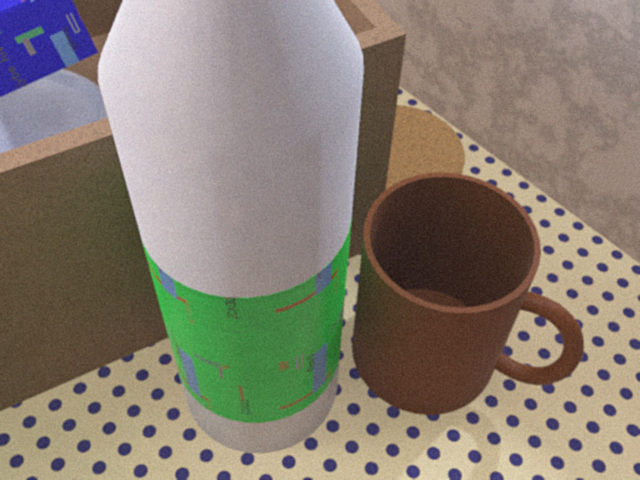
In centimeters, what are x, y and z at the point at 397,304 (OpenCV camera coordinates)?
(3.6, 3.0, 35.3)

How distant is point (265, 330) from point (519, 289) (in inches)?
4.79

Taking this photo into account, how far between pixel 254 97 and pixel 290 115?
0.013 meters

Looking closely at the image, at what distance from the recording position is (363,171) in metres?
0.429

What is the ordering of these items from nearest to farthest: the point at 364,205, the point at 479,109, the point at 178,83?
the point at 178,83 < the point at 364,205 < the point at 479,109

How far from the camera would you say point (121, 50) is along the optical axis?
0.754ft

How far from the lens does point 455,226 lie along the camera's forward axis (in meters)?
0.420

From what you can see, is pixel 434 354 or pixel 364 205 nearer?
pixel 434 354

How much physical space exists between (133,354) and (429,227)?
0.188m

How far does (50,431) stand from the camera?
16.41 inches

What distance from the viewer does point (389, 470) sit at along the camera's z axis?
1.336 ft

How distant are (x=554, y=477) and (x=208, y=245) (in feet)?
0.826

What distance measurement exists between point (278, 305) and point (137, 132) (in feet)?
0.317

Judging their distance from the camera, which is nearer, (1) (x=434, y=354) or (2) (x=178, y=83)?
(2) (x=178, y=83)

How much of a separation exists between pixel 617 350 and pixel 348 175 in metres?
0.263

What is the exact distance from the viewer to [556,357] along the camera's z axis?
17.75 inches

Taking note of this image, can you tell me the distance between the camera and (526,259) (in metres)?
0.378

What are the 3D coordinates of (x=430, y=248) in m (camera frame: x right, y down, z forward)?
(0.064, 0.005, 0.440)

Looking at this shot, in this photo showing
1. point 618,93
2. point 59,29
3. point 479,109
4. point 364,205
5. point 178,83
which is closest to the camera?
point 178,83

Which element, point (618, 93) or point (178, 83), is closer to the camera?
point (178, 83)

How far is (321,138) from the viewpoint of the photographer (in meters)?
0.237

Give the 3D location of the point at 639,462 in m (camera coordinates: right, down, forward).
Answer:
(0.174, 0.121, 0.413)

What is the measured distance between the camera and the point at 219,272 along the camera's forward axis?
276 mm
